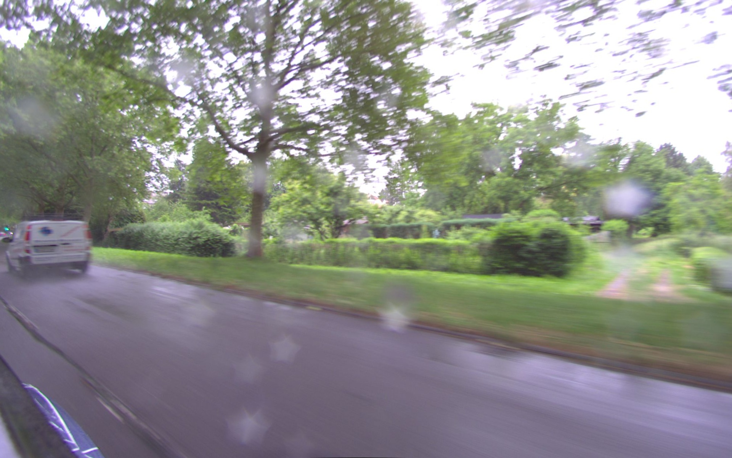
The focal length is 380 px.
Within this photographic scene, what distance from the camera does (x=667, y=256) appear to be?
2251 cm

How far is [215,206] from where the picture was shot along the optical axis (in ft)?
212

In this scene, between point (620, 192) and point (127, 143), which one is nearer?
point (127, 143)

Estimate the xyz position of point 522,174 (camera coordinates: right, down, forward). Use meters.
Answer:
(17.15, -5.50, 40.17)

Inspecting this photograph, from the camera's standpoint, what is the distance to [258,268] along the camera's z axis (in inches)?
469

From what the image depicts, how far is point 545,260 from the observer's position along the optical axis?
17810 millimetres

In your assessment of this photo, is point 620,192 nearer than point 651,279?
No

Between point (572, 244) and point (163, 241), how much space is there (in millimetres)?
30495

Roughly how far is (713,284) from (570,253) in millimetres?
4955

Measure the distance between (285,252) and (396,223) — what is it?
9.95 m

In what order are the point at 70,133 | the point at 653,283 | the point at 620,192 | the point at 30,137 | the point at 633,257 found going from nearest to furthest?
the point at 653,283 → the point at 633,257 → the point at 30,137 → the point at 70,133 → the point at 620,192

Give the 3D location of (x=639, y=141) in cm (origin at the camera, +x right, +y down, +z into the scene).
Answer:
(3094, -927, 4220)

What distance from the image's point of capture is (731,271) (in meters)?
12.4

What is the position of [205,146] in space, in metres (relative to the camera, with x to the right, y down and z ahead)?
(-9.46, -4.83, 23.27)

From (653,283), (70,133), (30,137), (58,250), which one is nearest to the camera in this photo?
(58,250)

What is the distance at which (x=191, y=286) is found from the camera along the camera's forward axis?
425 inches

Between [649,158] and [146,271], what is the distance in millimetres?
46237

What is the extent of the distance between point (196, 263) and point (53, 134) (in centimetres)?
3060

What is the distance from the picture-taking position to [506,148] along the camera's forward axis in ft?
131

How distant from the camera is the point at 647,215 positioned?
37.7 m

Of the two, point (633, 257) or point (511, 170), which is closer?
point (633, 257)

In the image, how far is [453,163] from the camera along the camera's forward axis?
15.0m

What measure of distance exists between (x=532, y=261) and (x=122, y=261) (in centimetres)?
1842
